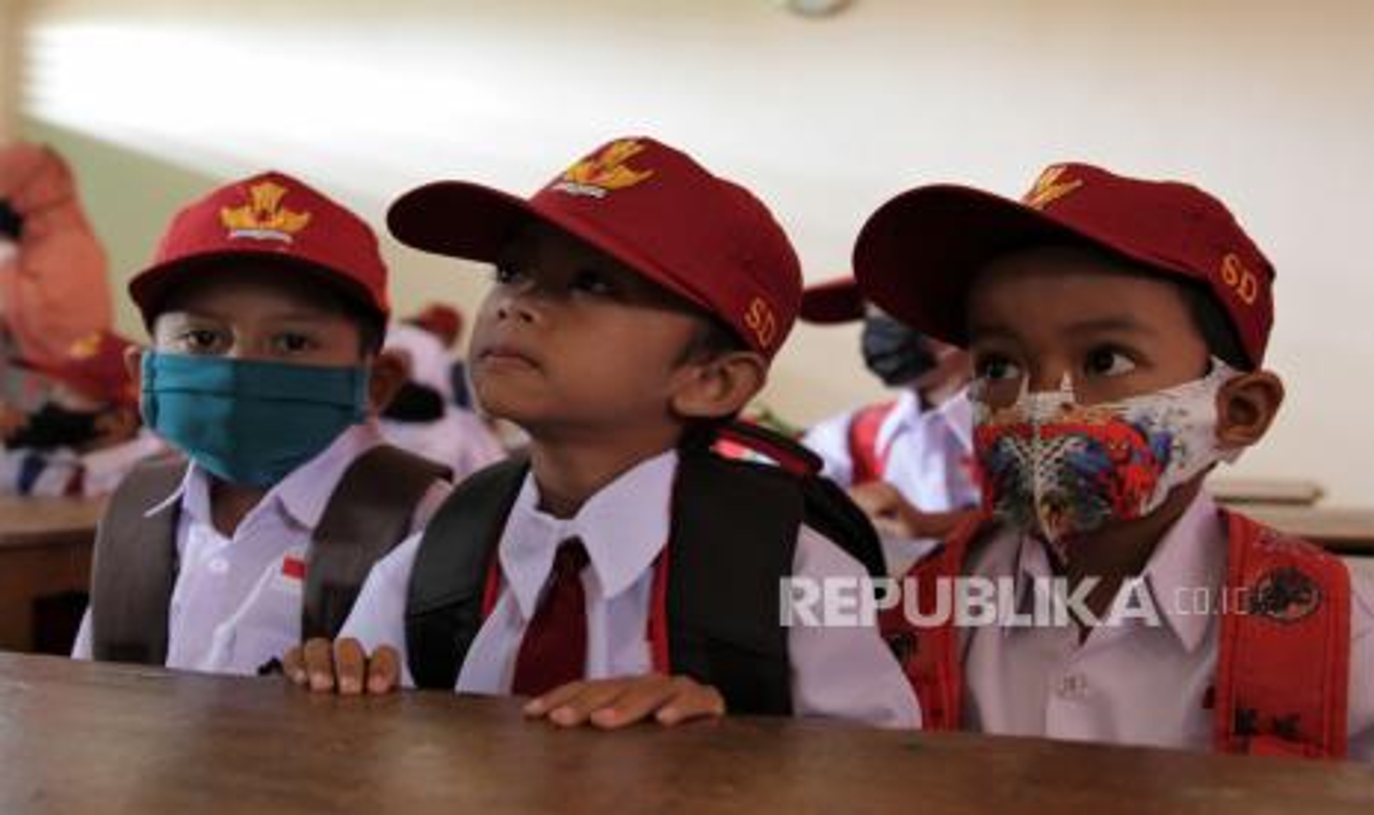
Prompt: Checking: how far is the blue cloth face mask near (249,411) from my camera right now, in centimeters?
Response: The camera is 167.6 centimeters from the blue cloth face mask near (249,411).

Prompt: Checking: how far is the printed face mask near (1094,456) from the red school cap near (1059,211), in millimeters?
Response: 145 millimeters or so.

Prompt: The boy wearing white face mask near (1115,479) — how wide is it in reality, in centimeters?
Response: My estimate is 34.7 centimeters.

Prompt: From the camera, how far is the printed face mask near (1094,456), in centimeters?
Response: 138.9 centimeters.

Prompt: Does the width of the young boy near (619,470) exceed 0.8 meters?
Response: No

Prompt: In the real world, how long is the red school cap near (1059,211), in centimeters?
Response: around 24.0 centimeters

